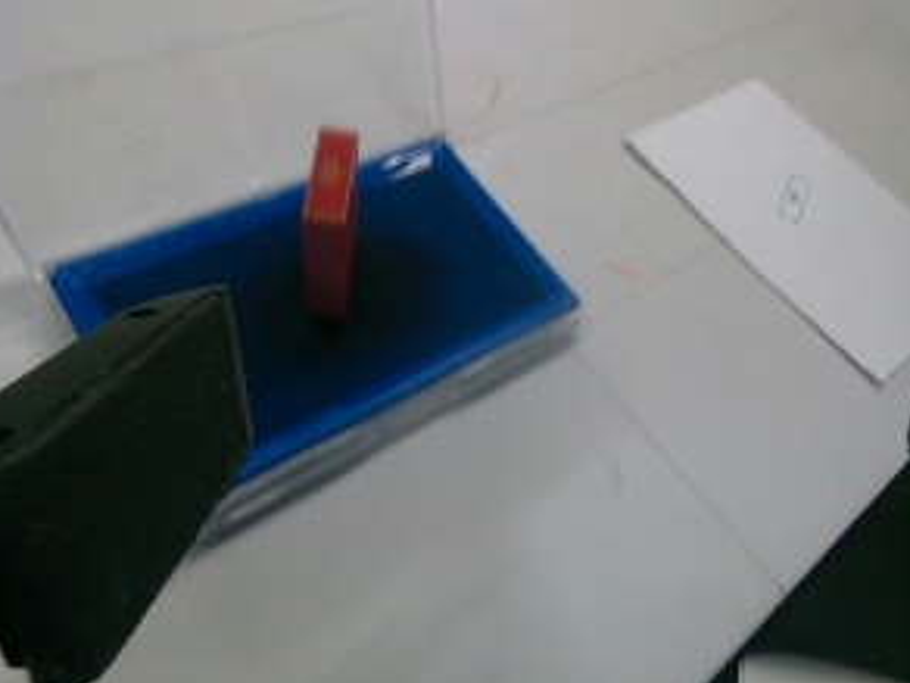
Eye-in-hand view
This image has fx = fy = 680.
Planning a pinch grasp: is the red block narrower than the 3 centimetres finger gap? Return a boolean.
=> True
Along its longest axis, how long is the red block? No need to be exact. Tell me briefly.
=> around 5 centimetres
